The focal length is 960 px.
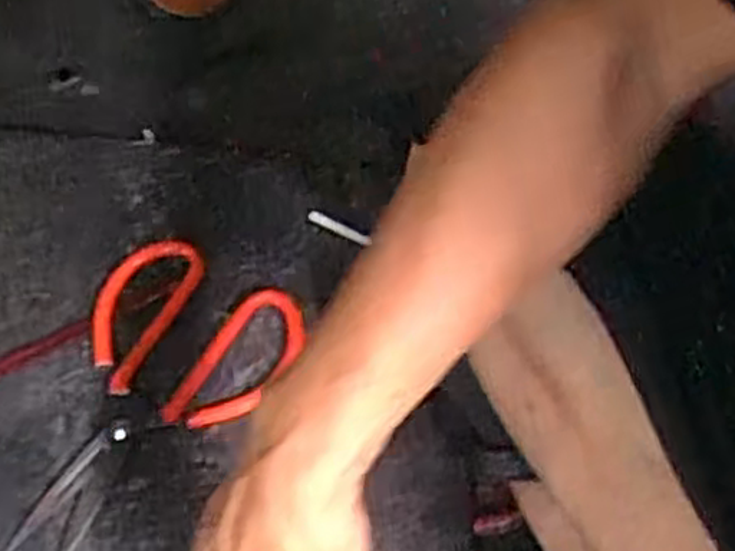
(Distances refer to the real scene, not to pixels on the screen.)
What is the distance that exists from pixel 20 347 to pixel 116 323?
0.067 metres

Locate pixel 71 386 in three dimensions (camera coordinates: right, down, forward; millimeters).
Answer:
(-193, 71, 627)

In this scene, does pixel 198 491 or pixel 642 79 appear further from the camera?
pixel 198 491

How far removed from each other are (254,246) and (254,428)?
0.277m

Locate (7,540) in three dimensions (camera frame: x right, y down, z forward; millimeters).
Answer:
(-217, 158, 586)

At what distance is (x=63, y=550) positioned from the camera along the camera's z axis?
0.582 metres

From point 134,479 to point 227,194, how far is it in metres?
0.207

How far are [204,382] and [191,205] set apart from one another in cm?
13.6

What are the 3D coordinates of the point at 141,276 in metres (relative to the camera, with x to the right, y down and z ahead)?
(-0.153, 0.000, 0.646)

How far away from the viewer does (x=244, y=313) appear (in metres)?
0.641

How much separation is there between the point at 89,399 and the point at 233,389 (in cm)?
9.3

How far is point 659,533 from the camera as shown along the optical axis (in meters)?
0.475

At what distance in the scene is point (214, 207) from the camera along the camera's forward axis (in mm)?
682

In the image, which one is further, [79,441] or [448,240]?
[79,441]

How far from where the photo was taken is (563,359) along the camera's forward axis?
47.7 cm

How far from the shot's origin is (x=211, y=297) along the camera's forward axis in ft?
2.183

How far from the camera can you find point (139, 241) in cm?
67.7

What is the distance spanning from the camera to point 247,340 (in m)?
0.642

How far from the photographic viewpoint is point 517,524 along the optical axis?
1.974 feet

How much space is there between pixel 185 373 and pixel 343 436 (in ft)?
0.853
